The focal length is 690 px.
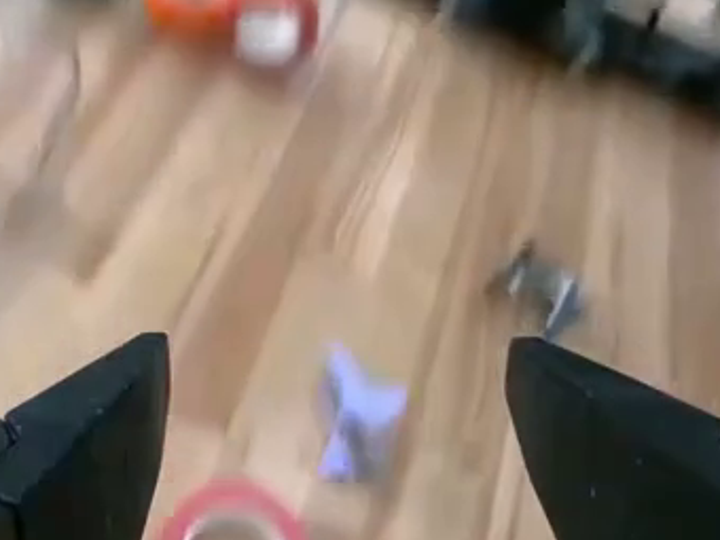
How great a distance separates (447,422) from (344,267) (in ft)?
0.333

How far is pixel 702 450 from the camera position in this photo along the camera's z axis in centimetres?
7.4

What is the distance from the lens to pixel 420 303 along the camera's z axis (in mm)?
397

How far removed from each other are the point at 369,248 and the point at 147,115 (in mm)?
159

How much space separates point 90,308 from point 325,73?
23.8 centimetres

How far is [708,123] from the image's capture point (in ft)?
1.861

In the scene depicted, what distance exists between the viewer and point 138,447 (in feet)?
0.285

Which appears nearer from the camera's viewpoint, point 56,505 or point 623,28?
point 56,505

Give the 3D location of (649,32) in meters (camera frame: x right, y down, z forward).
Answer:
(0.232, -0.193, 0.582)

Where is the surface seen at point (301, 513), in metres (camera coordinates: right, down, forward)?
(-0.028, 0.112, 0.316)

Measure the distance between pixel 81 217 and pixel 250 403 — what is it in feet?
0.453

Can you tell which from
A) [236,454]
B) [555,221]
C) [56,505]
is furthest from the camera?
[555,221]

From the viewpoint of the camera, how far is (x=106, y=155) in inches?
15.10

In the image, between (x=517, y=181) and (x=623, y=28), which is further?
(x=623, y=28)

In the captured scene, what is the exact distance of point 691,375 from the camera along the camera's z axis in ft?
1.403

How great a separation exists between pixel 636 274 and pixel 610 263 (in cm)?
1.8

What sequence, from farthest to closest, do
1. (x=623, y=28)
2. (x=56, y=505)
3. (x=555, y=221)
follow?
(x=623, y=28) > (x=555, y=221) > (x=56, y=505)

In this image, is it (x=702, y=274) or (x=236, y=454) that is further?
(x=702, y=274)

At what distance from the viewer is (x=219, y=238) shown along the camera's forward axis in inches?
14.92

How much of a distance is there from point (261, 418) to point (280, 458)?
0.071 ft

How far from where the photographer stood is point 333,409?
34.6 cm

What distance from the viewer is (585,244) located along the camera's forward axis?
459mm

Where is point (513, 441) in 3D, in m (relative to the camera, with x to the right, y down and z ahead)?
(0.078, 0.089, 0.369)
